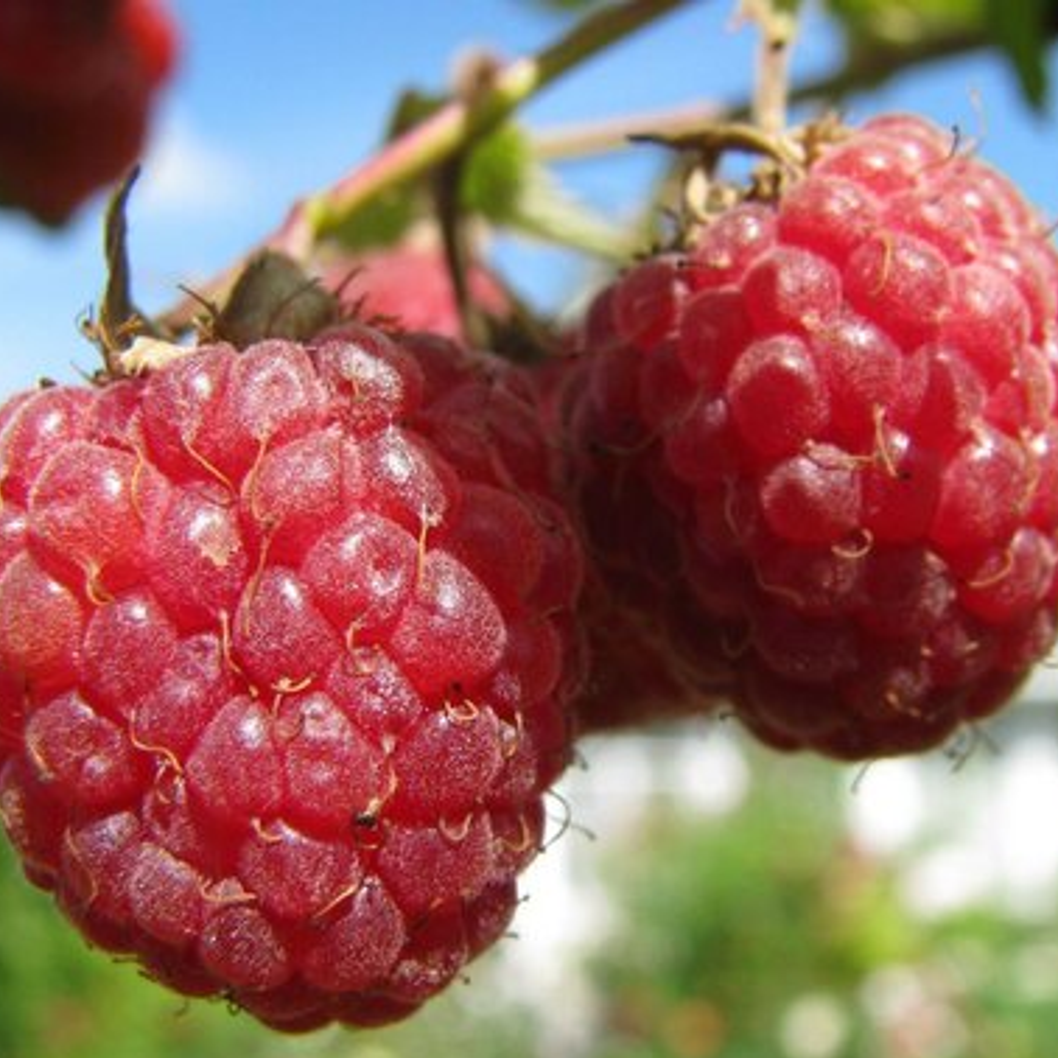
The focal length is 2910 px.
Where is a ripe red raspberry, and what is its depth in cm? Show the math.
Pixel: (267, 661)
Edges: (200, 348), (351, 1020)
Size in pixels = √((351 - 200)² + (1020 - 348)²) = 689 px
Actual size ≈ 2.2 cm
Distance = focal length · actual size / size in pixels = 2910 · 2.2 / 689 = 9.3 cm
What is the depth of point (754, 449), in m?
0.10
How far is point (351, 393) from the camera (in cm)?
9.4
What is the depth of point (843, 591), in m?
0.10
